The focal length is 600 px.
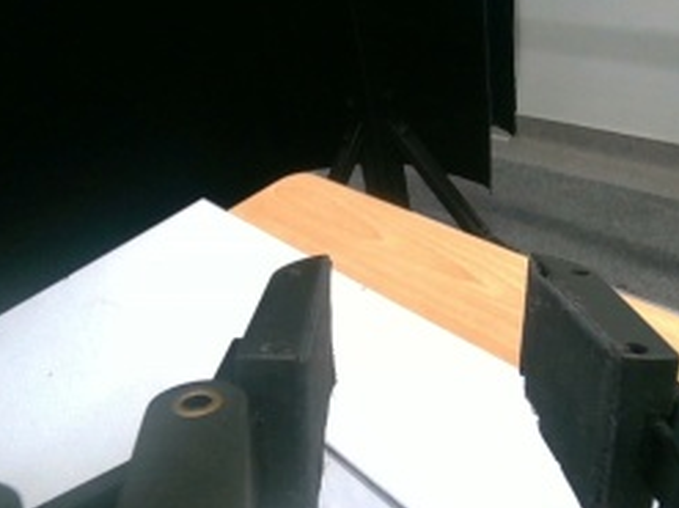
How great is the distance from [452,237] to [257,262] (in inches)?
5.67

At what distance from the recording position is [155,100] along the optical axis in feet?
3.50

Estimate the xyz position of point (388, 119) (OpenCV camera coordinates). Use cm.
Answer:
(12.1, -32.2, 144.0)

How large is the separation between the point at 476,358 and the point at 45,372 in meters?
0.26

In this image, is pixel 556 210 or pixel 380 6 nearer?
pixel 380 6

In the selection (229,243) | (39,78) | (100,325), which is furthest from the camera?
(39,78)

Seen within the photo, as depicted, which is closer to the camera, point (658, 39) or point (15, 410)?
point (15, 410)

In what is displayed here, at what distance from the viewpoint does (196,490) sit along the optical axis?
5.5cm

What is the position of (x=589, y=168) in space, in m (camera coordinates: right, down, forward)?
(0.720, -0.245, 1.681)

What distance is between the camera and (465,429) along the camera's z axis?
0.931ft

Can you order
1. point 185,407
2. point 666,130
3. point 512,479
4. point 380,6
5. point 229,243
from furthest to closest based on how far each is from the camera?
point 666,130, point 380,6, point 229,243, point 512,479, point 185,407

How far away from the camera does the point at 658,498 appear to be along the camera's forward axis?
0.07 metres

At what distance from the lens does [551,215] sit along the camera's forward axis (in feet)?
5.05

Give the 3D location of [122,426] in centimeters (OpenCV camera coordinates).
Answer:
(-11.5, 9.2, 32.1)

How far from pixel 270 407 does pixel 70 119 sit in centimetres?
101.4

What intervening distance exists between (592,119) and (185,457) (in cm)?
186.8

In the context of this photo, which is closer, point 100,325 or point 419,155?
point 100,325

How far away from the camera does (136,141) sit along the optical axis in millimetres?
1065

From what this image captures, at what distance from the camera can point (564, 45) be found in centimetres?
166.3

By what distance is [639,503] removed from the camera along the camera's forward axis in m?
0.07

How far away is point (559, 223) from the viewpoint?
1.50 metres

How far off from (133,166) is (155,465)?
3.556 ft

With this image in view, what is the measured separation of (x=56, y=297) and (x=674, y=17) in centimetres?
150.8
